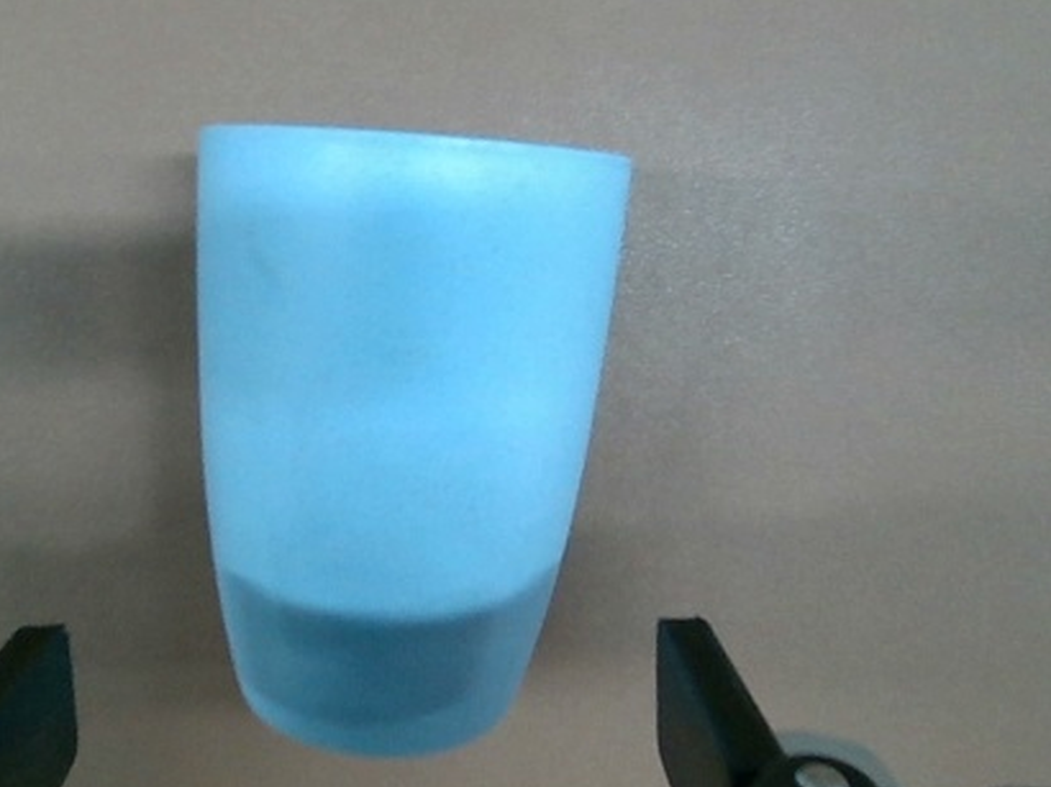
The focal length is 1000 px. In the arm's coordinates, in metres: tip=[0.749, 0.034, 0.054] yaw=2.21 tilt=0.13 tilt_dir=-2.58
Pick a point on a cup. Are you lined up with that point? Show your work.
Cup: pixel (403, 429)
Going straight down, the gripper lands at: (366, 639)
Error right in the image ≈ 0.006 m
Error up in the image ≈ 0.037 m
Image right, in the arm's axes = (cos(yaw), sin(yaw)) = (cos(2.21), sin(2.21)) = (-0.597, 0.803)
Image up, in the arm's axes = (-sin(yaw), cos(yaw)) = (-0.803, -0.597)
Move = error right · image right + error up · image up = 0.006 · (-0.597, 0.803) + 0.037 · (-0.803, -0.597) = (-0.033, -0.017) m
New position = tip + move = (0.749, 0.034) + (-0.033, -0.017) = (0.716, 0.017) m
Distance to move = √((-0.033)² + (-0.017)²) = 0.037 m
Lined up (within 0.02 m)? 0.037 ≥ 0.02, so no
